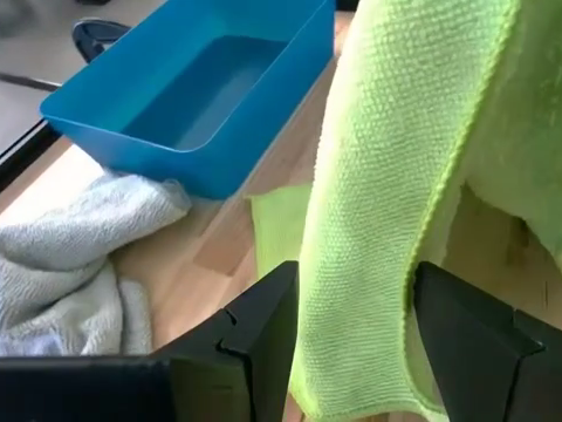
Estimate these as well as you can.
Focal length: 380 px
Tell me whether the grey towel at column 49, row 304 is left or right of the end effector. left
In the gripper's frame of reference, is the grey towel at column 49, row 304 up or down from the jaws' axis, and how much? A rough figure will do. down by 3 in
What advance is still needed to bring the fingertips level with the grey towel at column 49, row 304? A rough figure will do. approximately 5 in
